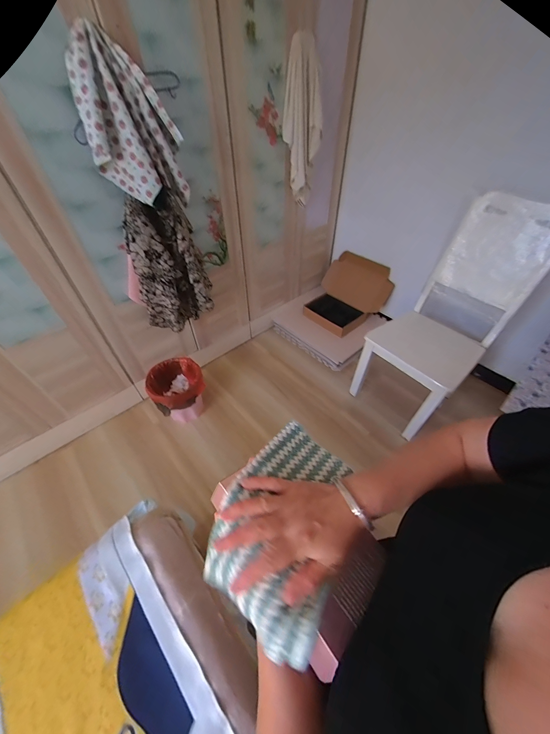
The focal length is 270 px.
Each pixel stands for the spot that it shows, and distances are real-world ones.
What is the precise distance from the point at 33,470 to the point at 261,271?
166.3cm

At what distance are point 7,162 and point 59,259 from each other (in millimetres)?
290

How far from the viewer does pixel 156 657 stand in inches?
21.09

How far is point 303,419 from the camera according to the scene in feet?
5.167

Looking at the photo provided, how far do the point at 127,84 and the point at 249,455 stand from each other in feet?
4.939

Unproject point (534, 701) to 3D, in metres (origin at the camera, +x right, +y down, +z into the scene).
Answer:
(0.120, 0.155, 0.127)

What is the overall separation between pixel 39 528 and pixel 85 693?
97.7cm

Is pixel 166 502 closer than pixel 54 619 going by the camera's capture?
No

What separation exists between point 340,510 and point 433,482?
11.8 centimetres

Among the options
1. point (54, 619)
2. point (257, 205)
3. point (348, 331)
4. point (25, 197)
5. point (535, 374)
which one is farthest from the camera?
point (348, 331)

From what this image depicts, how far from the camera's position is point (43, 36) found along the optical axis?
752 mm

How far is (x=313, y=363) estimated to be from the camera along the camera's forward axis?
187.0 cm

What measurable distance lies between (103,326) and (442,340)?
5.397 ft

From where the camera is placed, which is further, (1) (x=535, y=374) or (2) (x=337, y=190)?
(2) (x=337, y=190)

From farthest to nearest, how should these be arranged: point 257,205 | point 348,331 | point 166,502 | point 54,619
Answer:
point 348,331 > point 257,205 > point 166,502 > point 54,619

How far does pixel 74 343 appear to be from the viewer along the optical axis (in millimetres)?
1212

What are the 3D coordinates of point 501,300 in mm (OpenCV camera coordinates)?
(1032, -301, 1251)

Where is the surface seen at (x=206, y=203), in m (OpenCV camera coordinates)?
(-0.327, -0.774, 1.302)

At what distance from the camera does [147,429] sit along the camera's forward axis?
1509 millimetres

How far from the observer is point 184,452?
1407mm

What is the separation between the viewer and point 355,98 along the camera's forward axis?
166.9 centimetres

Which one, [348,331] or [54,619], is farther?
[348,331]

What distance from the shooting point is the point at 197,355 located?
175.7cm
